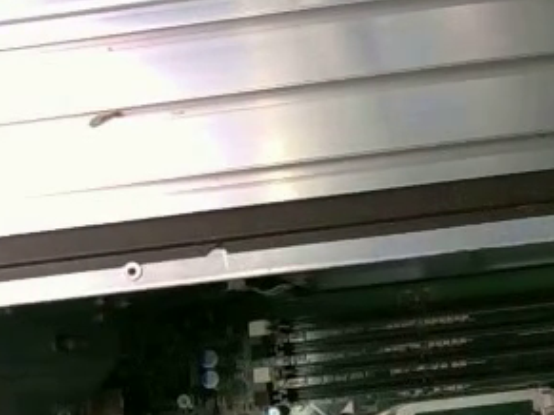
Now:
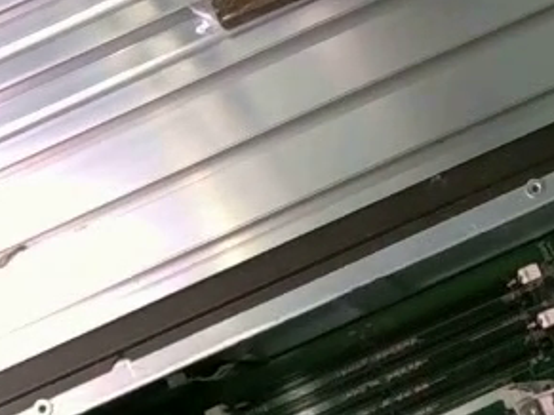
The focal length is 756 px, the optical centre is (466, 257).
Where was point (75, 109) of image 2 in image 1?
out of view
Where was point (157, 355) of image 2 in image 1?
[252, 255]
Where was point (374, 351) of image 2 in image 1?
[423, 315]
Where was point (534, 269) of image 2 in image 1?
out of view
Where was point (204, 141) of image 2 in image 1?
[316, 67]
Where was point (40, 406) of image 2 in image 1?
[130, 268]
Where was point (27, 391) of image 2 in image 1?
[121, 251]
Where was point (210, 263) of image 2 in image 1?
[291, 184]
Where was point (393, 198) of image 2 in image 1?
[520, 177]
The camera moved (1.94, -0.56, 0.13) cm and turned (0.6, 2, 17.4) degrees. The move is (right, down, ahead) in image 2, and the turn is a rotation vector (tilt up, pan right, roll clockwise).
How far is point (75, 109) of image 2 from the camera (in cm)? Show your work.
Match in image 1: out of view, so can't triangulate
Depth ≈ 38.4 cm
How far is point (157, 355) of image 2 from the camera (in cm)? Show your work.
Match in image 1: (252, 255)
Lens distortion: small
Without the rotation = (252, 255) rotated by (-0.6, -2, -17.4) degrees = (234, 332)
Parallax in x = 234 − 157 = 77 px
Pixels from centre = 234 − 466 = -232 px
Depth = (focal length × move right − pixels from centre × move ahead) / parallax = (756 × 1.94 − (-232) × 0.13) / 77 = (1466.64 − (-30.16)) / 77 = 1496.8 / 77 = 19.4 cm
